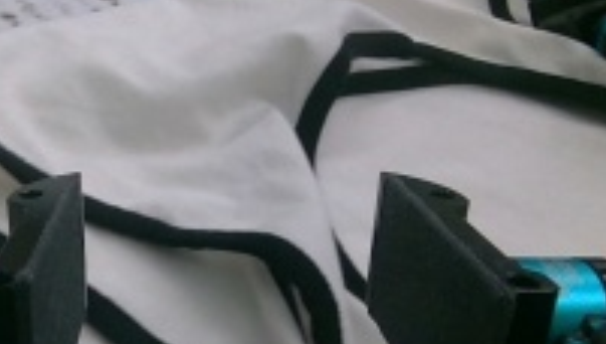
What is the distance between the spot at pixel column 544, row 4 and the spot at pixel column 79, row 98, measured point to point? Report lengths in centimeters. Just the number.
22.3
Which one is less deep in the scene, the spot at pixel column 315, row 191 or the spot at pixel column 254, row 40?
spot at pixel column 315, row 191
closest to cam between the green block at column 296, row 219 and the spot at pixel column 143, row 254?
not in this picture
Do you have the cloth in sight?
yes
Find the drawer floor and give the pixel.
no drawer floor in view
